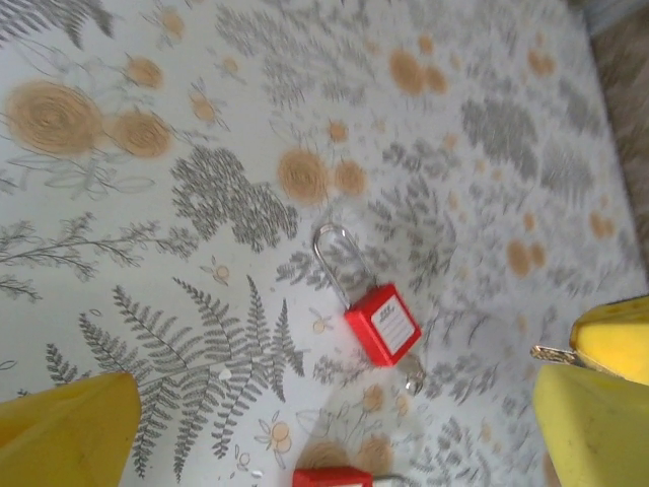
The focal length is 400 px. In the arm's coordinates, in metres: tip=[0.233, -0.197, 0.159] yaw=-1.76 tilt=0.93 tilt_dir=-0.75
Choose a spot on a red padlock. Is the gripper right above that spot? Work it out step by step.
Red padlock: at (383, 323)
Where the gripper would land: (175, 376)
Offset right in the picture ≈ 0.127 m
Offset up in the picture ≈ 0.032 m
Picture right, in the arm's axes = (cos(yaw), sin(yaw)) = (cos(-1.76), sin(-1.76)) = (-0.188, -0.982)
Picture up, in the arm's axes = (-sin(yaw), cos(yaw)) = (0.982, -0.188)
Move = offset right * picture right + offset up * picture up = 0.127 * (-0.188, -0.982) + 0.032 * (0.982, -0.188) = (0.008, -0.131) m
Goal = tip + move = (0.233, -0.197) + (0.008, -0.131) = (0.241, -0.328) m
Distance to move = sqrt(0.008^2 + (-0.131)^2) = 0.131 m
Lined up (within 0.02 m)? 0.131 >= 0.02, so no
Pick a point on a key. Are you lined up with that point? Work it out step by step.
Key: at (553, 354)
Where the gripper would land: (175, 376)
Offset right in the picture ≈ 0.167 m
Offset up in the picture ≈ 0.010 m
Picture right, in the arm's axes = (cos(yaw), sin(yaw)) = (cos(-1.76), sin(-1.76)) = (-0.188, -0.982)
Picture up, in the arm's axes = (-sin(yaw), cos(yaw)) = (0.982, -0.188)
Move = offset right * picture right + offset up * picture up = 0.167 * (-0.188, -0.982) + 0.010 * (0.982, -0.188) = (-0.022, -0.166) m
Goal = tip + move = (0.233, -0.197) + (-0.022, -0.166) = (0.211, -0.363) m
Distance to move = sqrt((-0.022)^2 + (-0.166)^2) = 0.167 m
Lined up (within 0.02 m)? 0.167 >= 0.02, so no
